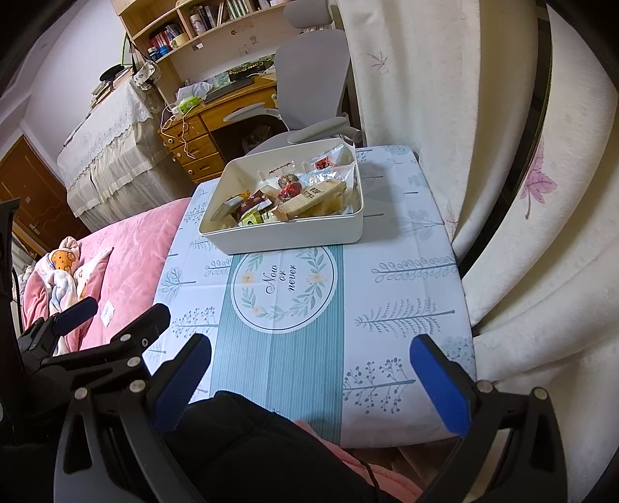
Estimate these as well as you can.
[request] camera to the spot at x=263, y=329 distance pls
In millimetres, please. No need to be exact.
[reply] 388 millimetres.
[request] What depth does the camera see the spot at x=198, y=361 at? In millimetres, please. No need to be exact.
[reply] 93 millimetres.
[request] is the spot at x=361, y=303 closer than 900 millimetres to the camera
Yes or no?
[reply] Yes.
[request] Along the viewing direction, how far away is the spot at x=381, y=75? In millimetres, please. No need to be exact.
[reply] 407 millimetres.
[request] Is distance camera to the spot at x=476, y=298 smaller than 470 millimetres? Yes or no?
[reply] Yes.
[request] i need the depth for the spot at x=503, y=199
In millimetres, please. No need to be exact.
[reply] 331 millimetres.
[request] Give the depth of the spot at x=330, y=201 relative to the camera. In millimetres, please. No need to be exact.
[reply] 400 millimetres.
